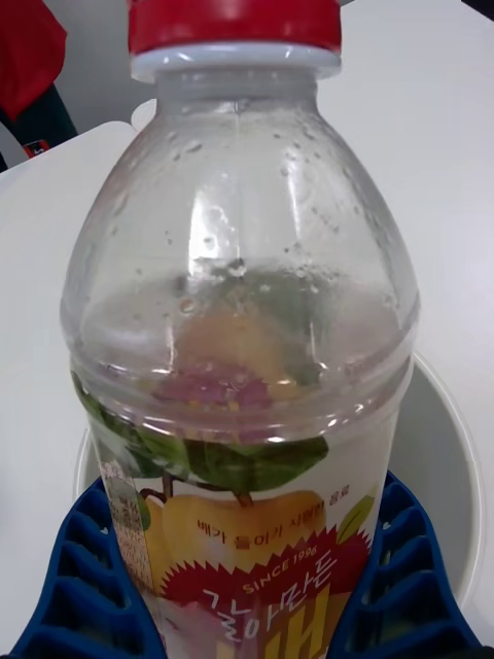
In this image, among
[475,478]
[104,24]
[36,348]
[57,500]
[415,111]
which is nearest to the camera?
[475,478]

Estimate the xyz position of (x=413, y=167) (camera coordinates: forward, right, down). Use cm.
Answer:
(56.4, 24.0, -23.2)

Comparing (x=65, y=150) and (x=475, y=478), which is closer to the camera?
(x=475, y=478)

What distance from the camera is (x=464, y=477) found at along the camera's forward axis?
0.200m

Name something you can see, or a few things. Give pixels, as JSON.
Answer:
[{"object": "bottle", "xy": [242, 341]}]

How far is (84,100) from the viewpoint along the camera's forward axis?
3.812 feet

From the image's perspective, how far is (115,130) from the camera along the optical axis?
2.117 ft

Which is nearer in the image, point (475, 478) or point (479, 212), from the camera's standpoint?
point (475, 478)

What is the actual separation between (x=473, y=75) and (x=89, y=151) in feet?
2.021

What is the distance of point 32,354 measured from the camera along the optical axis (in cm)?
50.0

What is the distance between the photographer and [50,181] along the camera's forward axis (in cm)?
61.3

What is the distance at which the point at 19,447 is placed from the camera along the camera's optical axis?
1.484ft

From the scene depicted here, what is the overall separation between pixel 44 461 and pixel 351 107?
2.124 feet

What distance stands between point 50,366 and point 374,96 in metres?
0.614

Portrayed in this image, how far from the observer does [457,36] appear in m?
0.663

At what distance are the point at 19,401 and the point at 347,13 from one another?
2.675 feet

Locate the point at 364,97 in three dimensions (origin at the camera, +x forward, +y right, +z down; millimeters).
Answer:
(623, 190, -366)

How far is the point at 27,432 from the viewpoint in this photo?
459 millimetres
